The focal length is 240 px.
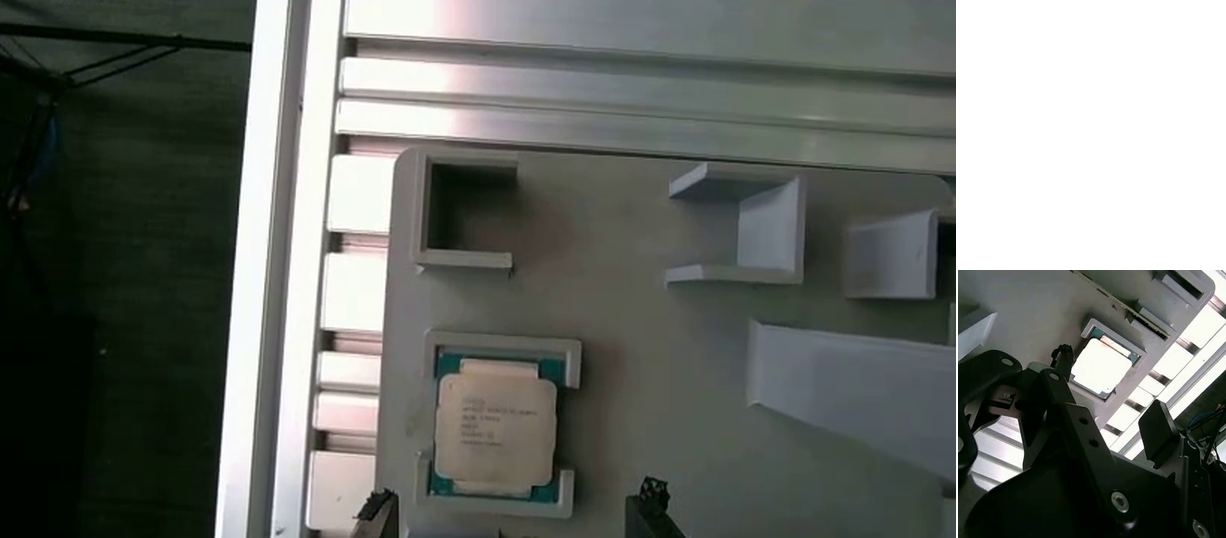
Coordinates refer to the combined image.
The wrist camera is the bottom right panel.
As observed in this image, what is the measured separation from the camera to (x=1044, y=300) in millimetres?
192

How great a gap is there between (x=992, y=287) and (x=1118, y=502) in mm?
190

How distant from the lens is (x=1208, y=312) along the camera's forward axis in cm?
20.2

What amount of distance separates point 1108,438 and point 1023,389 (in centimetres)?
18.8

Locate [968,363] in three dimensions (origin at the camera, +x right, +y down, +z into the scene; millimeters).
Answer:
(-49, -16, 95)

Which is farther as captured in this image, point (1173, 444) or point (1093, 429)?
point (1173, 444)

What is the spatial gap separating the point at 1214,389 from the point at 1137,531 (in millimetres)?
1305

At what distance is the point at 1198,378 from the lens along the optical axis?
23.8 cm

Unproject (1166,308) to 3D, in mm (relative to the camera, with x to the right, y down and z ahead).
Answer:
(61, -78, 194)

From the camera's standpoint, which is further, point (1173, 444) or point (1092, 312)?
point (1092, 312)

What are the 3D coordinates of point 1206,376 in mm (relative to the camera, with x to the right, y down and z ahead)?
(114, -28, 236)

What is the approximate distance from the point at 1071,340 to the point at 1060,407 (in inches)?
5.12

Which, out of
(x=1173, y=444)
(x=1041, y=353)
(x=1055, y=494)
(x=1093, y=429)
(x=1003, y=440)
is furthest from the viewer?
(x=1003, y=440)

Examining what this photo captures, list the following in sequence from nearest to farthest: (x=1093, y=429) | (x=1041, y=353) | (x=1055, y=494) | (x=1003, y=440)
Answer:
(x=1055, y=494) < (x=1093, y=429) < (x=1041, y=353) < (x=1003, y=440)

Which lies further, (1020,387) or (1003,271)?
(1003,271)

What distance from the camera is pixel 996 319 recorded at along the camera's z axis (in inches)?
7.91

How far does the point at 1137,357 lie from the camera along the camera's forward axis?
0.206 metres

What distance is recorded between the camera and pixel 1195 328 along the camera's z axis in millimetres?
210

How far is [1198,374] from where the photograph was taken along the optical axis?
0.237 m

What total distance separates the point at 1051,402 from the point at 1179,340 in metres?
0.164

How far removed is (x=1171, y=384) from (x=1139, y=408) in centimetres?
4.3

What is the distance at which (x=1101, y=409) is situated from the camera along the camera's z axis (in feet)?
0.822

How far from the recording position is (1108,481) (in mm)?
70
